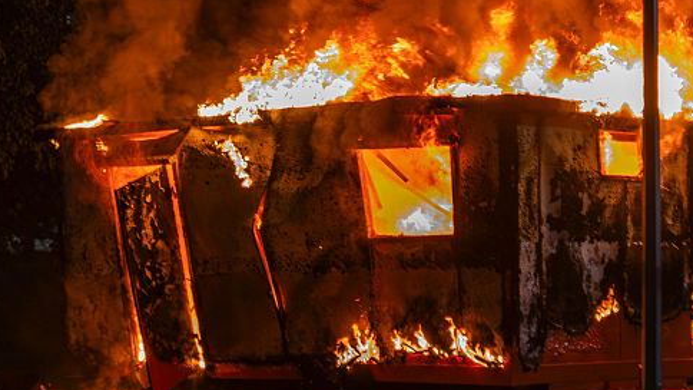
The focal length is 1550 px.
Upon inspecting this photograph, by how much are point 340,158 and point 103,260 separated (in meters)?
3.90

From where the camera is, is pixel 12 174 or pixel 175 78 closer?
pixel 175 78

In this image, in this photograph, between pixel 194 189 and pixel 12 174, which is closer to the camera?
pixel 194 189

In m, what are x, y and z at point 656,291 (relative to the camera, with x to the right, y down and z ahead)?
(2.66, 0.83, 13.20)

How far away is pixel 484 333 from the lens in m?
15.9

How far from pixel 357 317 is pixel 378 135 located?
79.8 inches

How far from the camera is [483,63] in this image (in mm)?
17089

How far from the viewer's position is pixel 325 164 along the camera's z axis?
16803mm

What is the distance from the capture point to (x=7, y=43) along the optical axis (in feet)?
88.7

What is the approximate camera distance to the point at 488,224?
52.0ft

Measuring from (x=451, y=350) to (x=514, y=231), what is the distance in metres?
1.45

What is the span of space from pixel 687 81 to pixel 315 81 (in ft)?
13.6

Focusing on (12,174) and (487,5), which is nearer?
(487,5)

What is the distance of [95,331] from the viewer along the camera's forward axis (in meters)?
19.2

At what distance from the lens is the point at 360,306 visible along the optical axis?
16762mm

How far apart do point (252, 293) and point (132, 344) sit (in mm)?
2128

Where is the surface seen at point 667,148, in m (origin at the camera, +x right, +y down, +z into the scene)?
(3.53, -0.51, 16.90)

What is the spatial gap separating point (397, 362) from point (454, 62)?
3.35 metres

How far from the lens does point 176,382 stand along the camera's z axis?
18.4 m

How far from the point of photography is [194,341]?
59.7 ft

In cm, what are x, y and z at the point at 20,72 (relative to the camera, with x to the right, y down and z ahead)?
(-556, -209, 2691)
